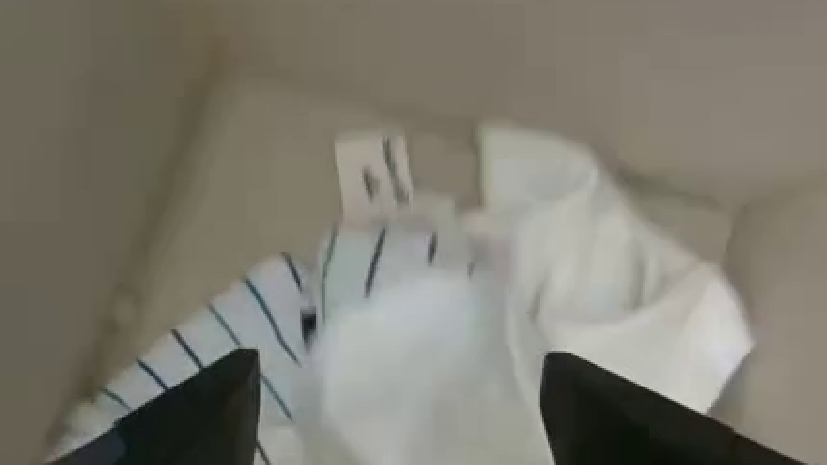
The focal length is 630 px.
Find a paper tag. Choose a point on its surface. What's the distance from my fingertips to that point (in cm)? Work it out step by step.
Where the fingertips would meet: at (403, 376), depth ≈ 11.0 cm
Paper tag: at (370, 152), depth ≈ 30.8 cm
Ahead = object depth − fingertip depth = 30.8 − 11.0 = 19.8 cm
Right of the fingertips ≈ 0.3 cm
Down from the fingertips ≈ -7.5 cm
Distance = √(ahead² + right² + down²) = √(19.8² + 0.3² + (-7.5)²) = 21.2 cm
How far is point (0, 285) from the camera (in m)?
0.20
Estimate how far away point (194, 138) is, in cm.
31.1
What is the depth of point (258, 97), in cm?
31.3
